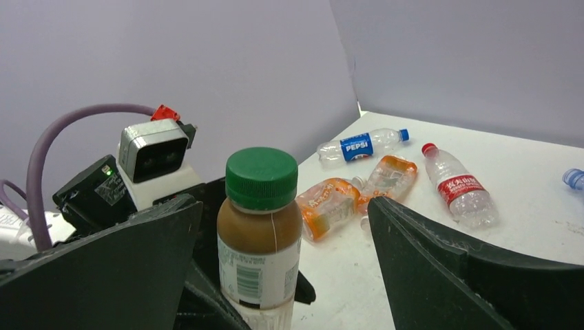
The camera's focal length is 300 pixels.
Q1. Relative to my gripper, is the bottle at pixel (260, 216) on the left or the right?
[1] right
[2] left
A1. 2

